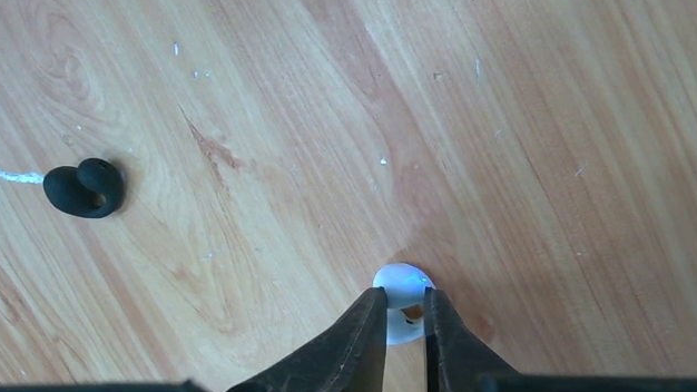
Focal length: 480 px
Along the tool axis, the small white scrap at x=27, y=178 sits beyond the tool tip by 6.5 centimeters.
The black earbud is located 13.2 centimeters from the end effector's fingertips.
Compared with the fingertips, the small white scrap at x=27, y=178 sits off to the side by 15.8 centimeters to the left.
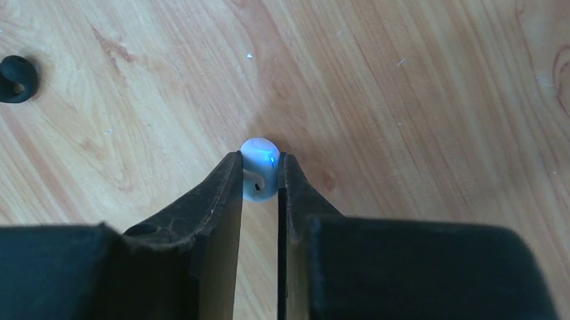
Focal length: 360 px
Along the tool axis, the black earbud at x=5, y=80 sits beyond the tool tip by 4.1 centimeters.
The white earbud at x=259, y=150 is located 0.6 centimeters from the end effector's fingertips.
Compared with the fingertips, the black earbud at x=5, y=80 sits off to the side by 12.1 centimeters to the left.
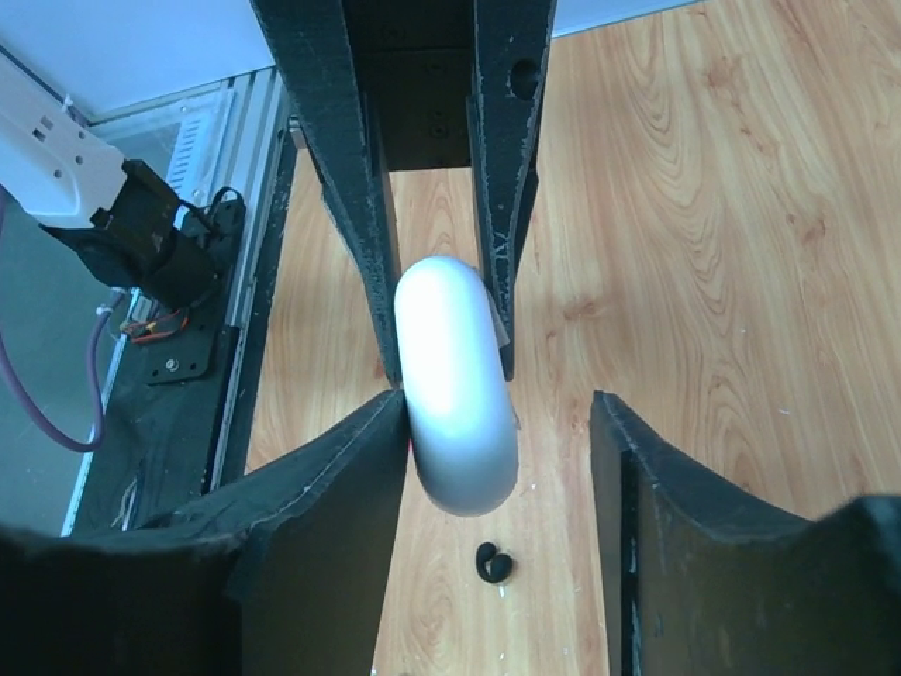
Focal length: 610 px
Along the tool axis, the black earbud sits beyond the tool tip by 5.6 centimeters.
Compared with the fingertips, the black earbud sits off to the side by 1.1 centimeters to the left.
